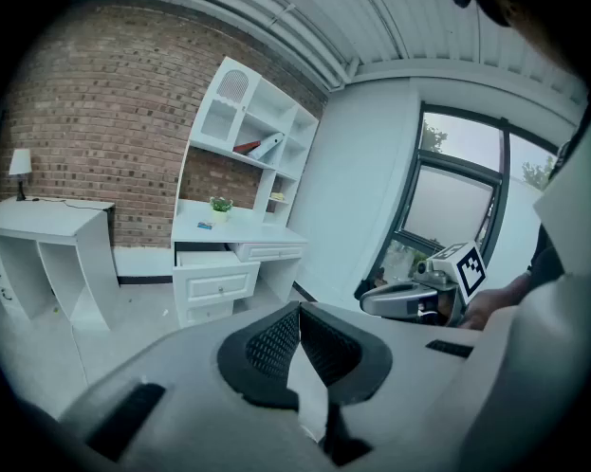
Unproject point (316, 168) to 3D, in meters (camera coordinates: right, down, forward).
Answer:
(0.243, -0.793, 1.563)

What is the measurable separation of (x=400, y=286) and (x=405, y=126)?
4.974 ft

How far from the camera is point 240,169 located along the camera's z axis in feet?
4.080

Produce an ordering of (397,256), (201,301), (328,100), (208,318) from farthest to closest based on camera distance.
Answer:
1. (328,100)
2. (397,256)
3. (208,318)
4. (201,301)

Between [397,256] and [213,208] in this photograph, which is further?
[397,256]

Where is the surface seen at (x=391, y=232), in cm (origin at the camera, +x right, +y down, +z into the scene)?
(93.7, -2.8, 124.7)

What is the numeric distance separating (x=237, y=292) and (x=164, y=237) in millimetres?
971

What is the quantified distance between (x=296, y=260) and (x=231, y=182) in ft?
3.169

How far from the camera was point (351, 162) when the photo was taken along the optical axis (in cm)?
127.5

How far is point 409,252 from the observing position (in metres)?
1.189

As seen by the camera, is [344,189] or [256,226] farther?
[344,189]

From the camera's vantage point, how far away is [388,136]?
1.015 m

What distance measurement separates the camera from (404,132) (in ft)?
2.983

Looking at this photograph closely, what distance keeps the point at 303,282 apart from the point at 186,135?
1861mm

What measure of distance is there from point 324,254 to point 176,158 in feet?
5.267

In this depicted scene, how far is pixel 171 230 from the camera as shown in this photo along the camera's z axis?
3.407 ft

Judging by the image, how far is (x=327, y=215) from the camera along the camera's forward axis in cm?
145.4

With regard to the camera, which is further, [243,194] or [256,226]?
[243,194]

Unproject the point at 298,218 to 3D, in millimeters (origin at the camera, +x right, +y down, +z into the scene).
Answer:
(34, -214, 1725)

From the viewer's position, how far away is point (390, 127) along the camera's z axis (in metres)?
0.991

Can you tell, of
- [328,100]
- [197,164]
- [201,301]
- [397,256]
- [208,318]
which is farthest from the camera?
[328,100]

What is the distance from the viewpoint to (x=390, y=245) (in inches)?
51.94

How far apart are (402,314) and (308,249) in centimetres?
146.2
